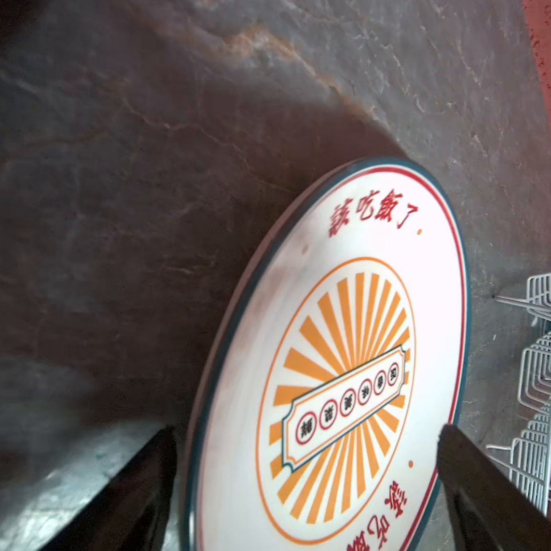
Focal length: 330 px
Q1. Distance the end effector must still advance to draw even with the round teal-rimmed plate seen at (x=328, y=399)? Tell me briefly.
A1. 0.045 m forward.

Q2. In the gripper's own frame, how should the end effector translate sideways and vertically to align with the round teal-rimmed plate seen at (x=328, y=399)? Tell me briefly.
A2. You'd move 0.011 m to the right and 0.032 m down.

